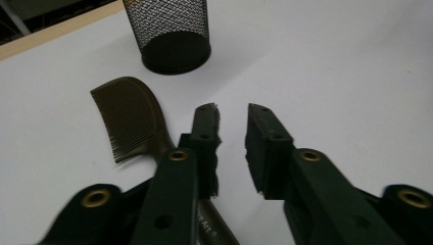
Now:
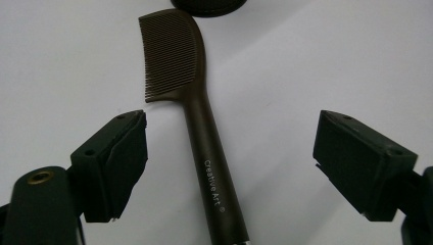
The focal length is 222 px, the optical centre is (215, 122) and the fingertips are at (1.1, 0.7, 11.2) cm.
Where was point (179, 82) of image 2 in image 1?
[143, 137]
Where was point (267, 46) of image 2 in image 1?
[227, 95]
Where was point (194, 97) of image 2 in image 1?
[161, 144]
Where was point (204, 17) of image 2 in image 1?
[172, 75]
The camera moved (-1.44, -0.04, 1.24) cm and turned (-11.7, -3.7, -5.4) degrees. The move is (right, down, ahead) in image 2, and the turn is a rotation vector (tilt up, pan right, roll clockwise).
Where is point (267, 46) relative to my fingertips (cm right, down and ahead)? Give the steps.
Match in image 1: (227, 95)
Lens distortion: small
Corrected for the turn = (227, 95) rotated by (11.7, 3.7, 5.4) degrees = (247, 49)
Disparity in x = 247 - 267 = -20 px
Pixels from centre = 247 - 215 = 32 px
Depth = (focal length × move right - pixels from centre × move ahead) / disparity = (222 × (-1.44) - 32 × 1.24) / (-20) = (-319.68 - 39.68) / (-20) = -359.36 / (-20) = 18.0 cm
Right of the camera = (x - centre x) × depth / focal length = (267 - 215) × 18.0 / 222 = 4.2 cm
Down from the camera = (y - centre y) × depth / focal length = (46 - 122) × 18.0 / 222 = -6.2 cm
From the fingertips = (right, down, depth) - fingertips = (4.2, -6.2, 18.0) - (1.1, 0.7, 11.2) = (3.1, -6.9, 6.8) cm
Between the fingers? no
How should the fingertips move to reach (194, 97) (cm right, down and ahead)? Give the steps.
Match in image 1: (161, 144)
Lens distortion: small
Corrected for the turn = (161, 144) rotated by (11.7, 3.7, 5.4) degrees = (176, 94)
Disparity in x = 176 - 194 = -18 px
Pixels from centre = 176 - 215 = -39 px
Depth = (focal length × move right - pixels from centre × move ahead) / disparity = (222 × (-1.44) - (-39) × 1.24) / (-18) = (-319.68 - (-48.36)) / (-18) = -271.32 / (-18) = 15.1 cm
Right of the camera = (x - centre x) × depth / focal length = (194 - 215) × 15.1 / 222 = -1.4 cm
Down from the camera = (y - centre y) × depth / focal length = (97 - 122) × 15.1 / 222 = -1.7 cm
From the fingertips = (right, down, depth) - fingertips = (-1.4, -1.7, 15.1) - (1.1, 0.7, 11.2) = (-2.5, -2.4, 3.9) cm
Between the fingers? no
